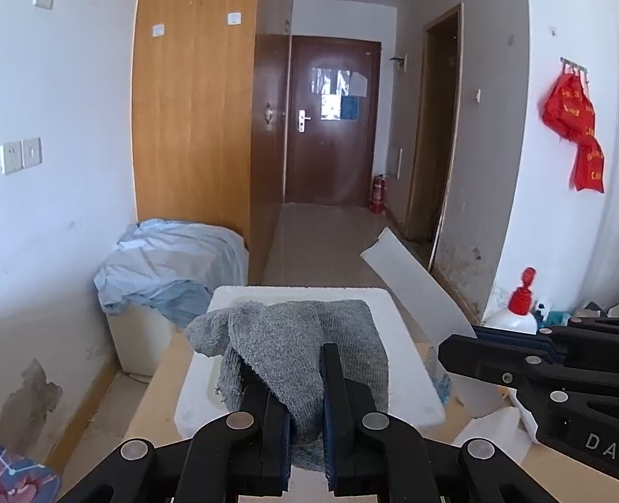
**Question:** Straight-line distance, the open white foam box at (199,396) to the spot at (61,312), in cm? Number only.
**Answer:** 112.3

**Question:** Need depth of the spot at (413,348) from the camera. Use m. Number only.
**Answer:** 0.261

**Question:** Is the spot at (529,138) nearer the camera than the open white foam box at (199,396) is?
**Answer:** nope

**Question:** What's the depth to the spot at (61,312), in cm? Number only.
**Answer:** 97.6

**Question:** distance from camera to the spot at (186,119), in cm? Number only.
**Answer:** 142.2

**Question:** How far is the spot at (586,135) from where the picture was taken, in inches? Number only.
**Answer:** 47.6

